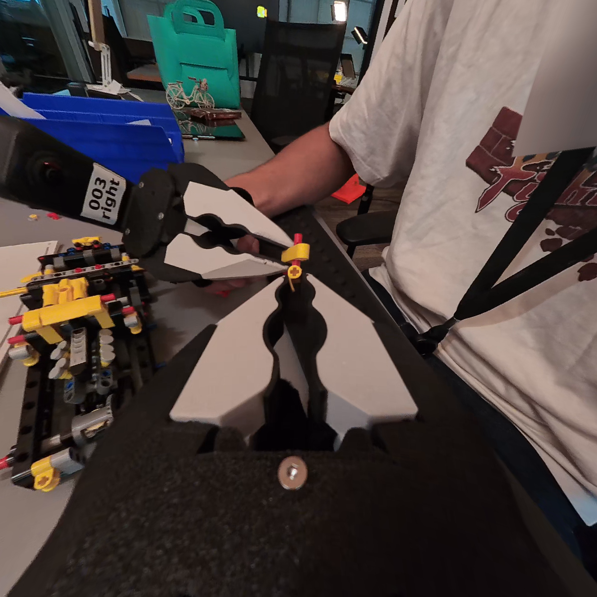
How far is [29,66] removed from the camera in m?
4.051

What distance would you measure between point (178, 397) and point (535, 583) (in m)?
0.078

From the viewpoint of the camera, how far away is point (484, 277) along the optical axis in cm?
21.8

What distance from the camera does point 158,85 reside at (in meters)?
2.070

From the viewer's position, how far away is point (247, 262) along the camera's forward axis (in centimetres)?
15.9

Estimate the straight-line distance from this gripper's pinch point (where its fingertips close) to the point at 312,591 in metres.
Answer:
0.129

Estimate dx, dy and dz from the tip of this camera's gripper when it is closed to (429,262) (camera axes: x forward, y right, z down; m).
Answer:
(0.142, 0.154, -0.028)

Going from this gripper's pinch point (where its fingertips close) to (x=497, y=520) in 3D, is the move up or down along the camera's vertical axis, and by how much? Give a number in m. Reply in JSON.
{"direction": "down", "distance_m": 0.056}

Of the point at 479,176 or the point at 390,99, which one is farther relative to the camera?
the point at 390,99

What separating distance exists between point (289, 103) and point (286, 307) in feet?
4.075

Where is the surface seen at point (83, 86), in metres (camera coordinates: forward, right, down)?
(0.881, -0.757, -0.747)

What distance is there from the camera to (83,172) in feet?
0.561

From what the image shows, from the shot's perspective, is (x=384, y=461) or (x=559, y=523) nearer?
(x=384, y=461)

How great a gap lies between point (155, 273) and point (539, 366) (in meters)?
0.326

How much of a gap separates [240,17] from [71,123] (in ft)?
21.455

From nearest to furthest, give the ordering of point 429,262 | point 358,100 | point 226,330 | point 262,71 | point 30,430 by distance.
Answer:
point 226,330, point 30,430, point 429,262, point 358,100, point 262,71

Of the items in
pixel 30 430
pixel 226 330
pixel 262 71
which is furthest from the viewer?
pixel 262 71

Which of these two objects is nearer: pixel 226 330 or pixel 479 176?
pixel 226 330

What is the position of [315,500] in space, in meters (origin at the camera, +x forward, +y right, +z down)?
(0.046, 0.003, 0.037)

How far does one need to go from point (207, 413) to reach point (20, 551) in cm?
17.2

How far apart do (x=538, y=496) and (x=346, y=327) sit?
32.3 centimetres

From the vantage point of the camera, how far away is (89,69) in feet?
15.677

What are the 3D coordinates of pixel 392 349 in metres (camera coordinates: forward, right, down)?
(0.084, 0.032, 0.017)

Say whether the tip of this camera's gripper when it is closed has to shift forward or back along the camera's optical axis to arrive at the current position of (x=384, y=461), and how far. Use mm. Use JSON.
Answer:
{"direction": "back", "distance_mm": 101}

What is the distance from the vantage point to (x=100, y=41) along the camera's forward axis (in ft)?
3.510

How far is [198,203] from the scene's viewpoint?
0.180 meters

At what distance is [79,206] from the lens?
0.176 meters
